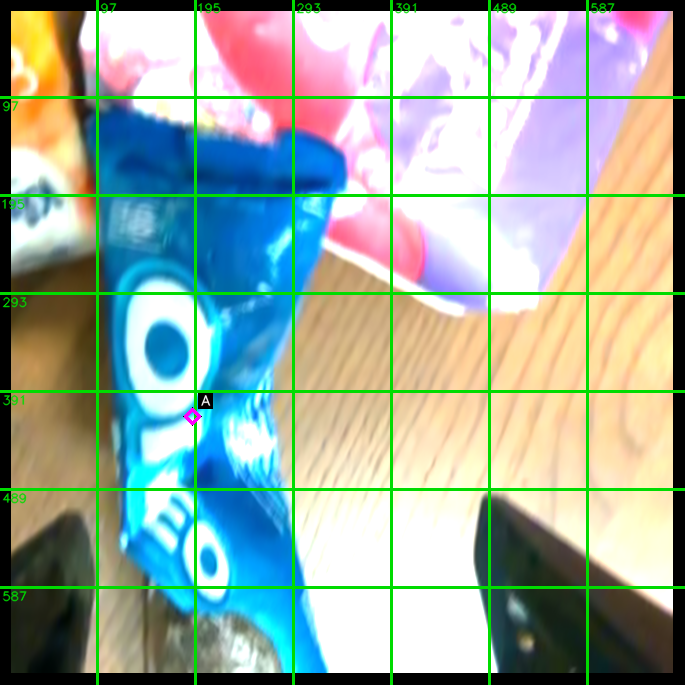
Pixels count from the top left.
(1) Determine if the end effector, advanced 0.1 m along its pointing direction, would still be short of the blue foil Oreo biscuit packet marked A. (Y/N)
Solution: N
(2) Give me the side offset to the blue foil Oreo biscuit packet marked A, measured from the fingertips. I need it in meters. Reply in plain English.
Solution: The lateral offset of the blue foil Oreo biscuit packet marked A from the gripper fingertips is 0.018 m to the left.
